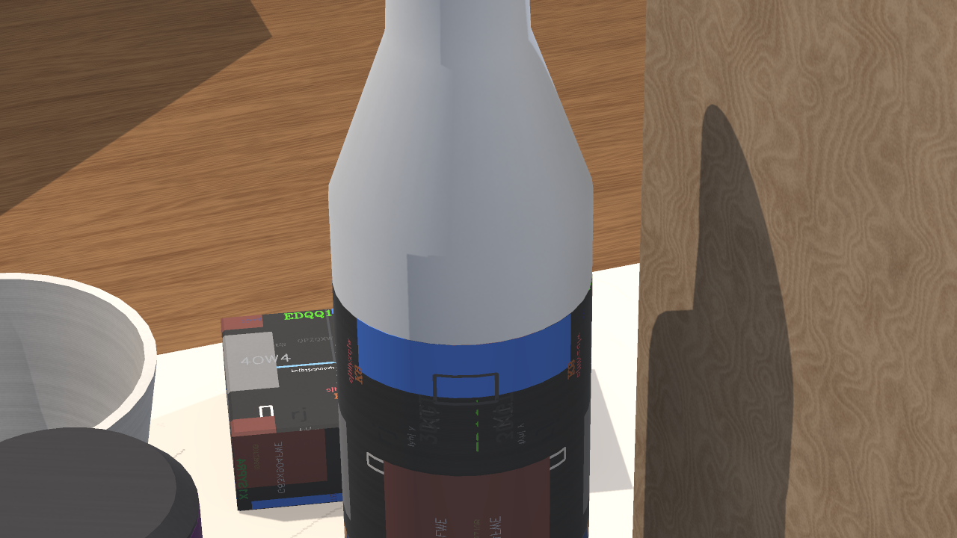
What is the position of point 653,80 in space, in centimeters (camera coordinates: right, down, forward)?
(4.0, -4.3, 57.3)

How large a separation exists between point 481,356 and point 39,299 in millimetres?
148

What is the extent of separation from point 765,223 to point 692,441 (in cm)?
8.0

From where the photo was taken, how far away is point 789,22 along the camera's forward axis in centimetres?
50.9

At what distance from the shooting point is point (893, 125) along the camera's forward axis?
1.577 feet

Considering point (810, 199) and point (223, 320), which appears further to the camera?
point (223, 320)

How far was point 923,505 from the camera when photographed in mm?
504

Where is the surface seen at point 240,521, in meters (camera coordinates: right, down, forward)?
(-0.065, 0.070, 0.689)

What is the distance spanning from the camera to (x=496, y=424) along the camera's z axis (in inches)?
22.28

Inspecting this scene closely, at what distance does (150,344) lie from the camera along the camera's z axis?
2.037 feet

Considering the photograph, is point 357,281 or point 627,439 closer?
point 357,281

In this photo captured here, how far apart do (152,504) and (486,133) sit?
0.116m

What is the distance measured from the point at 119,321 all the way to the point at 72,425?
4.0cm

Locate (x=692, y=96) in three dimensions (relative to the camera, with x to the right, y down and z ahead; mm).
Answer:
(48, -38, 557)

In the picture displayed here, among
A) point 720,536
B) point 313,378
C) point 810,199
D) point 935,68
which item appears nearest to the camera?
point 935,68

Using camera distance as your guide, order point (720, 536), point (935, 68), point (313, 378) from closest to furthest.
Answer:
1. point (935, 68)
2. point (720, 536)
3. point (313, 378)

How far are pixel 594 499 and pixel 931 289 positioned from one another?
0.229 meters

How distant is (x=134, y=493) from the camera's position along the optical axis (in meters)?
0.477

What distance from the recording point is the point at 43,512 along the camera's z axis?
0.472m

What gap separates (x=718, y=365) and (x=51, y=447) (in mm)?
164

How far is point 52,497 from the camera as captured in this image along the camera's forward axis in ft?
1.562

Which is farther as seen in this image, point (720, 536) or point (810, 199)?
point (720, 536)

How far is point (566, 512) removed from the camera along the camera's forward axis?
23.33 inches
